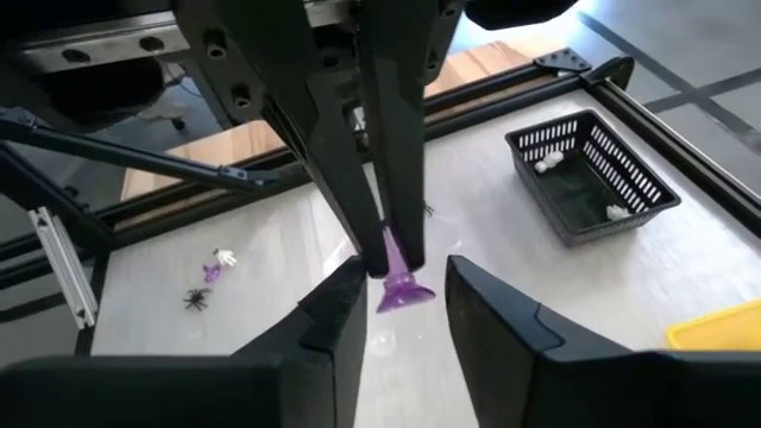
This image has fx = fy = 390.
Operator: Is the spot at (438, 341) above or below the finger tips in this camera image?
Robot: below
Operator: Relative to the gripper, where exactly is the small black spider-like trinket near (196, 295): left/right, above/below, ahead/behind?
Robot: 22.8 centimeters left, 20.0 centimeters down, 30.3 centimeters forward
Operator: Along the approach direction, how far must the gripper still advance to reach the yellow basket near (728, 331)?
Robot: around 16.1 centimeters
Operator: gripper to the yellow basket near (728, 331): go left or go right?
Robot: right
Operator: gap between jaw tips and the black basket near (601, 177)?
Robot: around 43.6 centimeters
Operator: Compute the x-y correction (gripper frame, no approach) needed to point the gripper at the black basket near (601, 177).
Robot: 25.5 centimeters right, 6.5 centimeters down
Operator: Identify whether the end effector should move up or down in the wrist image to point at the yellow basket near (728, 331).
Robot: down
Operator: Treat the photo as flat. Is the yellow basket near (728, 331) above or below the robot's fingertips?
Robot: below
